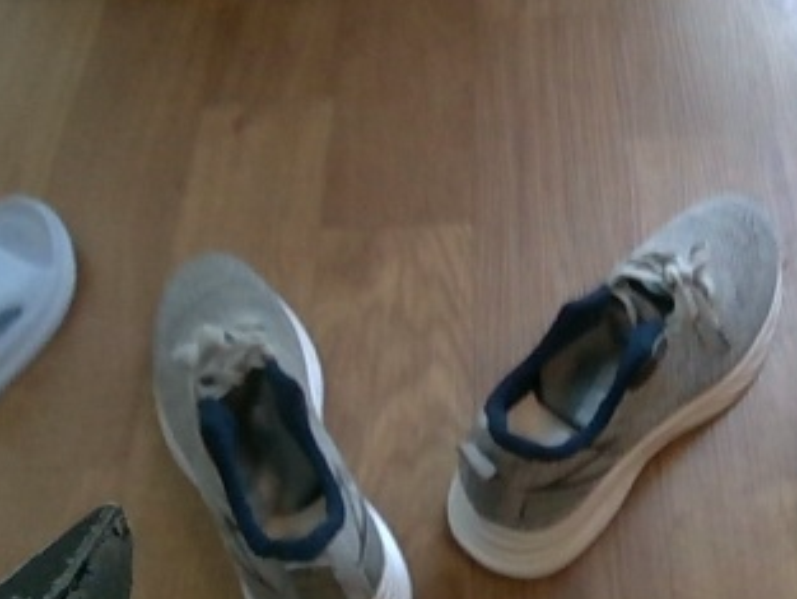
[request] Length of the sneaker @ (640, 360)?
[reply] 26.0 centimeters.
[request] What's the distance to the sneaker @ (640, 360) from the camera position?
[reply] 50.0 centimeters.
